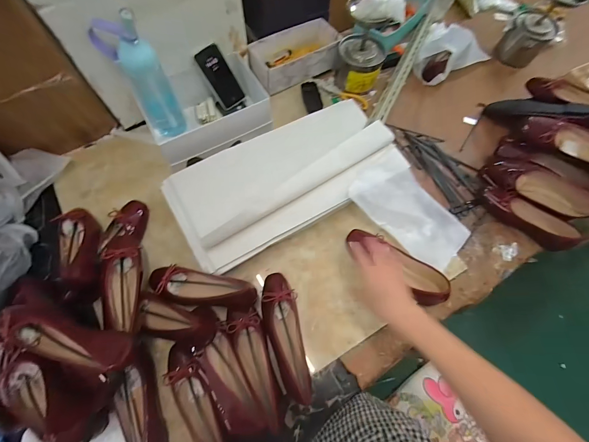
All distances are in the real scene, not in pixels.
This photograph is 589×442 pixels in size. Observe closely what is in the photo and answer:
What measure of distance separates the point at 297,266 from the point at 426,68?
756 millimetres

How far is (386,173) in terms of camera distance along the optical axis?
2.313 feet

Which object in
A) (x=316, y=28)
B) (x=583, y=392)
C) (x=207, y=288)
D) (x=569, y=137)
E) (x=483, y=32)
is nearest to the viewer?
(x=207, y=288)

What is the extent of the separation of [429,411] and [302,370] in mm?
436

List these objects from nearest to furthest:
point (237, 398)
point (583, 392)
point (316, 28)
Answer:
1. point (237, 398)
2. point (316, 28)
3. point (583, 392)

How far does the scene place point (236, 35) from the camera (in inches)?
29.05

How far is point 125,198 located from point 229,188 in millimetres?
310

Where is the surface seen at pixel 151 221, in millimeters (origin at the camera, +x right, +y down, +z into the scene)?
(-361, 1, 716)

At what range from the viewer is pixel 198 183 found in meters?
0.668

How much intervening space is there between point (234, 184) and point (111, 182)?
361 millimetres

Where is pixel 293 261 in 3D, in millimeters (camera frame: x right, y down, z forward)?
(-2, 97, 683)

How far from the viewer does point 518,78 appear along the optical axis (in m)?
1.008

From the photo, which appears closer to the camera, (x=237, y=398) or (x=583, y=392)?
(x=237, y=398)

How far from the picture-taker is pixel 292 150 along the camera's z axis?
0.666 m

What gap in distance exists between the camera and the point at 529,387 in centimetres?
140.2

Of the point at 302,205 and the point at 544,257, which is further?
the point at 544,257

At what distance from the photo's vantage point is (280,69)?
802 mm

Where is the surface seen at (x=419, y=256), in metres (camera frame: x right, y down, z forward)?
(0.302, 0.087, 0.685)

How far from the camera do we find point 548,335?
4.630 feet

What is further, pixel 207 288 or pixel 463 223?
pixel 463 223

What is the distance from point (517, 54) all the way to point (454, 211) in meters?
0.649

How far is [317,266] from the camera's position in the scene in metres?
0.684

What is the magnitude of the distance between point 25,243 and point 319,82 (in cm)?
89.6
